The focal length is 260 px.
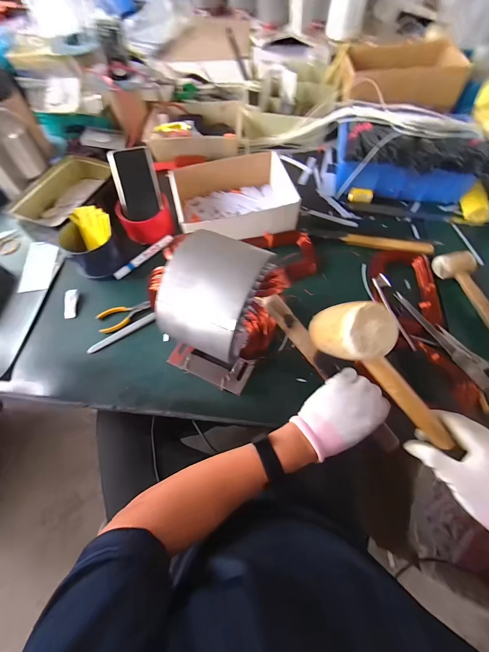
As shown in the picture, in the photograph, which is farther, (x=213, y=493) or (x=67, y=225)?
(x=67, y=225)

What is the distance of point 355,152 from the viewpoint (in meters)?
0.558

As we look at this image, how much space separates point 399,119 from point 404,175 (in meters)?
0.174

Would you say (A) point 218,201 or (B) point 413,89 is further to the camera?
(B) point 413,89

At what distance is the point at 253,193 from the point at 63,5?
1.120 m

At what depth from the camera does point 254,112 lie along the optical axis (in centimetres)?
69.2

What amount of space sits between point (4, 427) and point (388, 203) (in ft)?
5.495

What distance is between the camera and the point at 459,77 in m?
0.685

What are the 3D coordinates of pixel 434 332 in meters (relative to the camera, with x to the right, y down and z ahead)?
(0.332, 0.012, 0.461)

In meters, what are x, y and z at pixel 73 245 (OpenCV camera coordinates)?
(-0.334, -0.157, 0.515)

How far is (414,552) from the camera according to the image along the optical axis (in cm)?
60.7

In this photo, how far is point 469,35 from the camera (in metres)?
0.840

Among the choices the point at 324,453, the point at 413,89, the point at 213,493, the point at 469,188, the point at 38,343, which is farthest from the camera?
the point at 413,89

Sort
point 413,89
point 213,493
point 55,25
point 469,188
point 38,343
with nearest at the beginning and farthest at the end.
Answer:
1. point 213,493
2. point 38,343
3. point 469,188
4. point 413,89
5. point 55,25

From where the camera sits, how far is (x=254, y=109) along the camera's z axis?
688mm

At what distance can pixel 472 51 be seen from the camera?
0.713 m

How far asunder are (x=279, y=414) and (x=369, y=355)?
0.910 ft

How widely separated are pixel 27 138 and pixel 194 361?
2.024 ft

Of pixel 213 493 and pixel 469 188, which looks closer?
pixel 213 493

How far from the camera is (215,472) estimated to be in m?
0.324

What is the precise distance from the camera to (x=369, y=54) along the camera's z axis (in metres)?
0.834

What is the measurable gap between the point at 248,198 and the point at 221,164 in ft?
0.430

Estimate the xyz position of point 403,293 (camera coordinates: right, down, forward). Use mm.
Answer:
(307, -62, 508)
